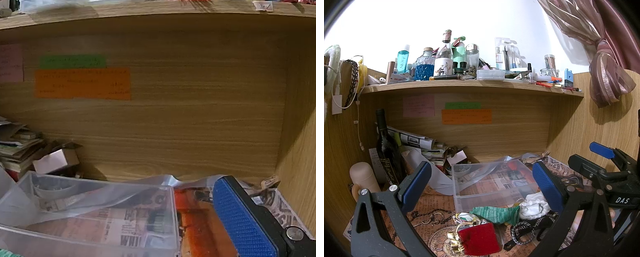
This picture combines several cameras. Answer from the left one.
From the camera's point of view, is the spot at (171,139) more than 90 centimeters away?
No.

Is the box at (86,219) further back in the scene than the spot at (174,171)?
No.

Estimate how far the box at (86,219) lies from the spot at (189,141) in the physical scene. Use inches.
9.6 inches.

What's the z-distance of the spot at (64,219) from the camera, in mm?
415 millimeters.

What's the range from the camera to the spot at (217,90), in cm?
48.1 centimeters.

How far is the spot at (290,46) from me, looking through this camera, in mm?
428 millimeters.

